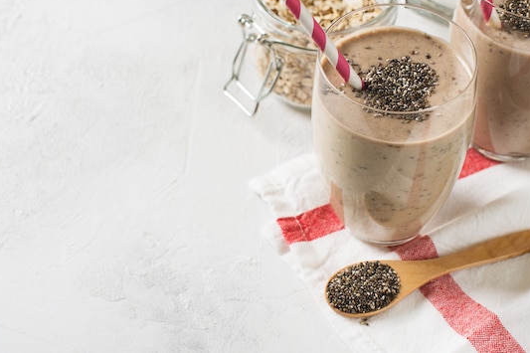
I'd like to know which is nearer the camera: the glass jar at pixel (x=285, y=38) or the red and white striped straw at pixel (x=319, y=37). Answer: Looks like the red and white striped straw.
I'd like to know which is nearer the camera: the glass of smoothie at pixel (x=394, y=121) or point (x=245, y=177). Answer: Looks like the glass of smoothie at pixel (x=394, y=121).
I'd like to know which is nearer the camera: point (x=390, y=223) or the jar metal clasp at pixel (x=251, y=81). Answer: Looks like point (x=390, y=223).
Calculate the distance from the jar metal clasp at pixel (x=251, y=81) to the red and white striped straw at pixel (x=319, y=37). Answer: Just about 18.6 cm.
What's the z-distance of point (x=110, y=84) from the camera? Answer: Point (x=110, y=84) sits about 79.5 cm away.
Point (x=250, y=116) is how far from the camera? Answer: 76.9 cm or so.
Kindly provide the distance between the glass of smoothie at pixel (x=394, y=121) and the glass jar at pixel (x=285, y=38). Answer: ~14.0 cm
